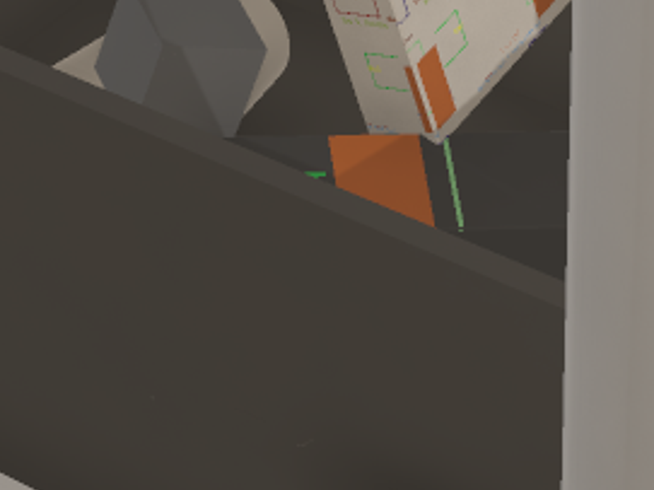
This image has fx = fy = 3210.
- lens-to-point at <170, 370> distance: 100.8 centimeters
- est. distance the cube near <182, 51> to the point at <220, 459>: 13.0 centimeters
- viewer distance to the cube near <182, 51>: 102.3 centimeters
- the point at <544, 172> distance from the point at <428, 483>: 14.4 centimeters
